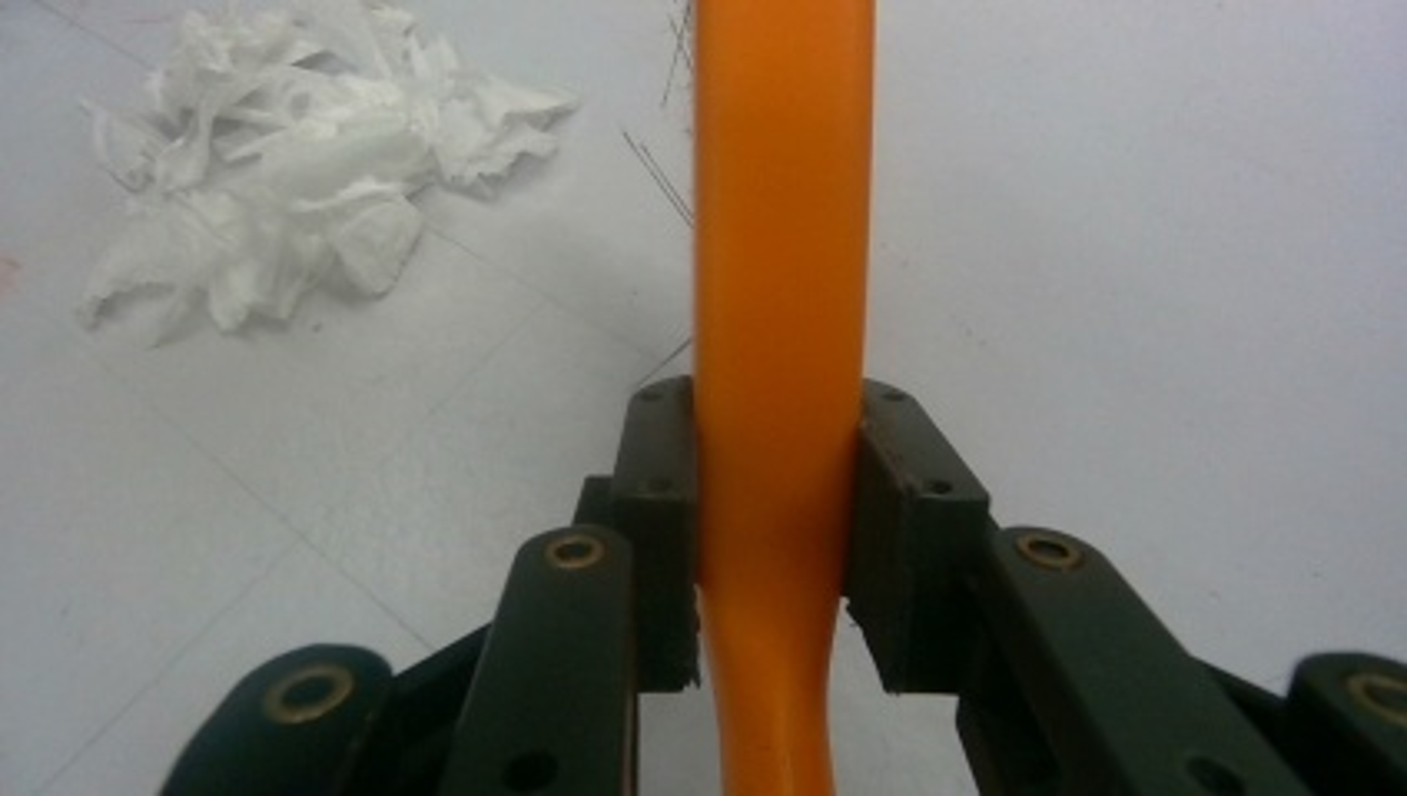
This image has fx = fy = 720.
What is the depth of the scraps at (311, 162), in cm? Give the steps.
Actual size ≈ 15.1 cm
Opposite edges: (127, 182), (555, 136)
Size in the image = √((555 - 127)² + (182 - 136)²) = 430 px
Distance from the camera = focal length × actual size / size in the image = 720 × 15.1 / 430 = 25.3 cm
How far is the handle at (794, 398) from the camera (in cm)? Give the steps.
Actual size ≈ 2.1 cm
Opposite edges: (695, 398), (857, 398)
Size in the image = 857 - 695 = 162 px
Distance from the camera = focal length × actual size / size in the image = 720 × 2.1 / 162 = 9.3 cm
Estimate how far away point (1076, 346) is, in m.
0.20
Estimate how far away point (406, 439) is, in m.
0.19
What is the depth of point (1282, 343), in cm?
19.9
